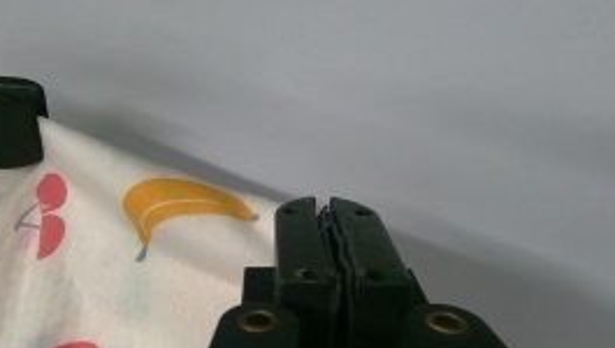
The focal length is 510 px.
- For this image, is the cloth at pixel (93, 307) less than 10 centimeters away from the camera?
- no
- Could you estimate how far the spot at pixel (177, 242) is from the camera?
- 13.8 centimeters
- Checking: how far is the spot at pixel (342, 3) from my camera right now?
- 22.1 centimeters
- camera to the spot at pixel (89, 52) distance pls
- 28.3 centimeters
